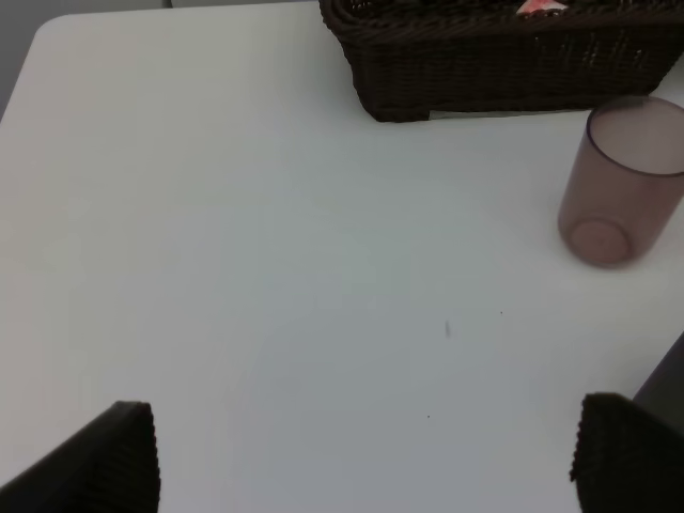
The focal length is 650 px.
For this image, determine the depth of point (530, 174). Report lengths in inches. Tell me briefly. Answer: The camera is separated from point (530, 174) by 21 inches.
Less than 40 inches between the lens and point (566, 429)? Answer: yes
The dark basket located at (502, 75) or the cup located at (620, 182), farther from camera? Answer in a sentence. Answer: Out of the dark basket located at (502, 75) and the cup located at (620, 182), the one further from the camera is the dark basket.
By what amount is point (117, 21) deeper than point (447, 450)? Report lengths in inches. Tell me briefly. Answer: The extra depth of point (117, 21) over point (447, 450) is 12 inches.
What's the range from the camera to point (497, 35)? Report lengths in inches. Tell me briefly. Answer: The camera is separated from point (497, 35) by 19 inches.
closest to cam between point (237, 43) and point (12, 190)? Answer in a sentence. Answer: Of point (237, 43) and point (12, 190), the one in front from the camera's view is point (12, 190).
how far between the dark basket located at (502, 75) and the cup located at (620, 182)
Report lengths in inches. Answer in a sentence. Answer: Taking depth into account, the dark basket located at (502, 75) and the cup located at (620, 182) are 6 inches apart.
